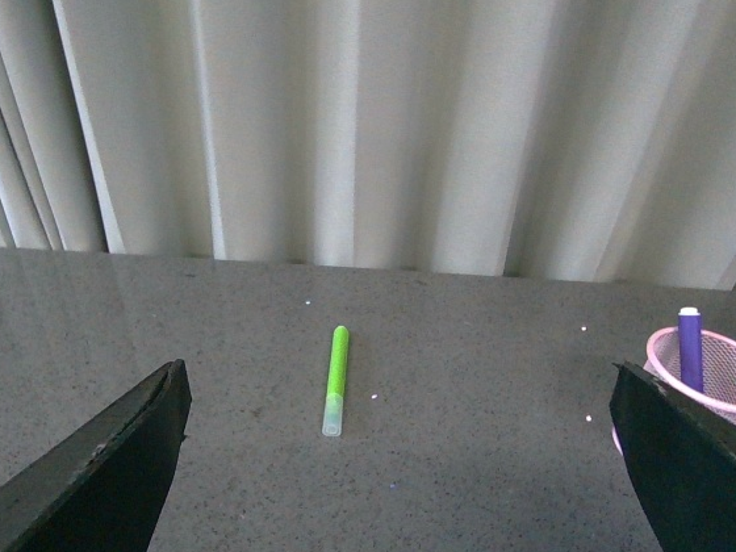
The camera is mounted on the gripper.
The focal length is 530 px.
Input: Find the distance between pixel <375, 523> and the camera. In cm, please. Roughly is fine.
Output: approximately 37cm
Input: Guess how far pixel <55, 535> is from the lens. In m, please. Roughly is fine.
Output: approximately 0.06m
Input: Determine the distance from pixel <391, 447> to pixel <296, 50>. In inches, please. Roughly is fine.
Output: approximately 16in
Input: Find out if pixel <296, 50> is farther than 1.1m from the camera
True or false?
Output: false
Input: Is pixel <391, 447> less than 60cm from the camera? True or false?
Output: true
